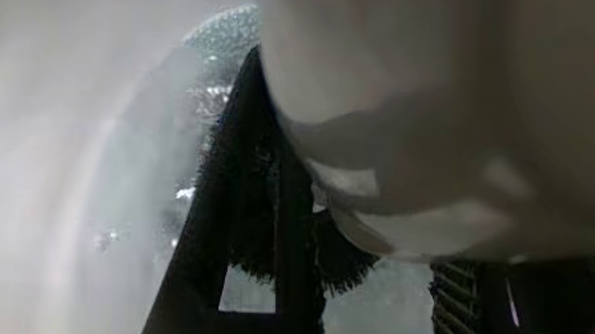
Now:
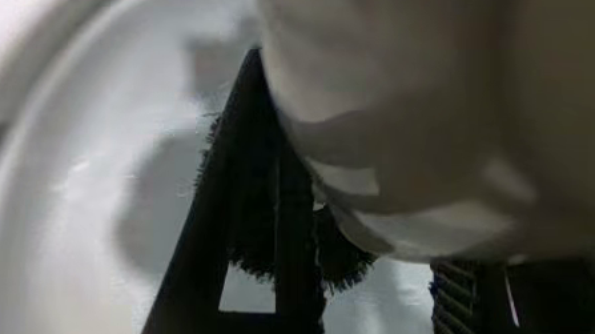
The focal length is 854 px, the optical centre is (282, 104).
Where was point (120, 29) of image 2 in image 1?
out of view
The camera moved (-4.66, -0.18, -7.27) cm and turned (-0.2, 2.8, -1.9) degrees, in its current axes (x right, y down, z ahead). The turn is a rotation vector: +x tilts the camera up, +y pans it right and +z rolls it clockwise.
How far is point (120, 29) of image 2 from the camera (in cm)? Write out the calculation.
In image 1: out of view, so can't triangulate
Depth ≈ 34.8 cm
